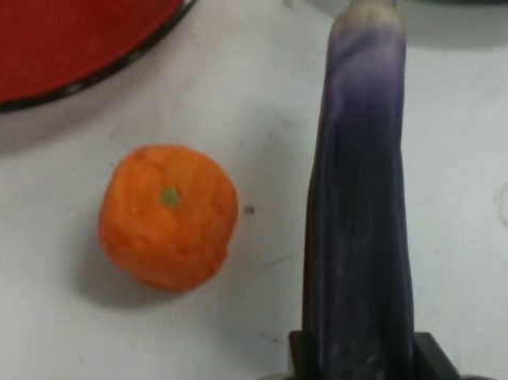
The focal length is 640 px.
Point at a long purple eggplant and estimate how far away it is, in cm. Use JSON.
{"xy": [362, 233], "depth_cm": 18.4}
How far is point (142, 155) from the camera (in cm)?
26.0
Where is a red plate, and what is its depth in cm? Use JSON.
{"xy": [25, 47], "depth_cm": 31.5}
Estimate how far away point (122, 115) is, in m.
0.312
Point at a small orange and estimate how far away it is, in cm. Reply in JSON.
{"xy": [169, 218], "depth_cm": 25.2}
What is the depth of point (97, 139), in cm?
30.9
